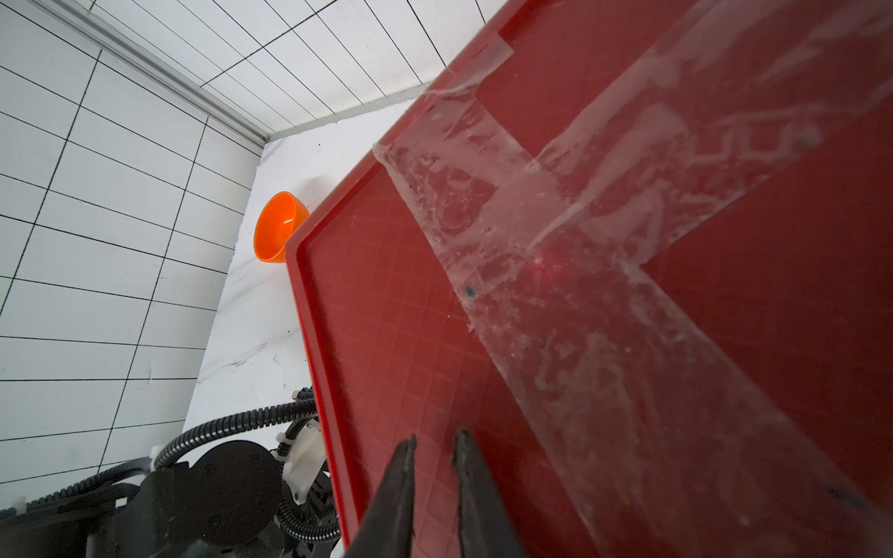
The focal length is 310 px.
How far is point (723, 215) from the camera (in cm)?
8.0
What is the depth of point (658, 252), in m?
0.085
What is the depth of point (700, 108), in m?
0.088
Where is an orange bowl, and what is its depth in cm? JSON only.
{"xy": [283, 214], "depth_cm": 53.7}
